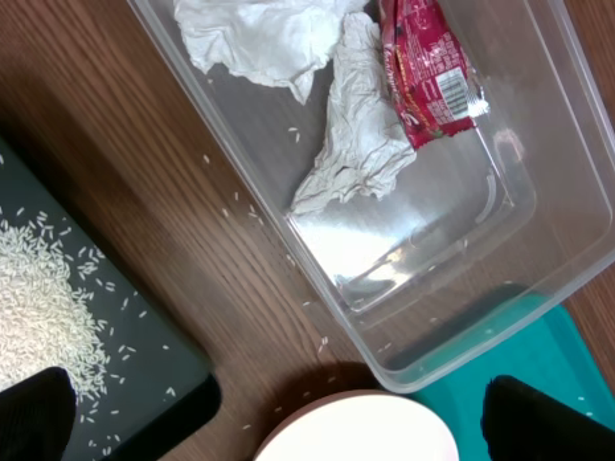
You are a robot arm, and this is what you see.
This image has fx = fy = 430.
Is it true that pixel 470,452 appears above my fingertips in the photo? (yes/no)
No
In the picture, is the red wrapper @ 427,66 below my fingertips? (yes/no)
No
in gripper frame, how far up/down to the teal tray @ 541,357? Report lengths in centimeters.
18.9cm down
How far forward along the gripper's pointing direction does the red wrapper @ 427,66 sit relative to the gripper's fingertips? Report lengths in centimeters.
23.1cm
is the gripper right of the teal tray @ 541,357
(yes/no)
No
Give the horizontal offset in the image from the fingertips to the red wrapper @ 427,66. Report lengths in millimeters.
96mm to the right
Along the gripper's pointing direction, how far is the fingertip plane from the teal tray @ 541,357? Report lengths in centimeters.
22.5cm
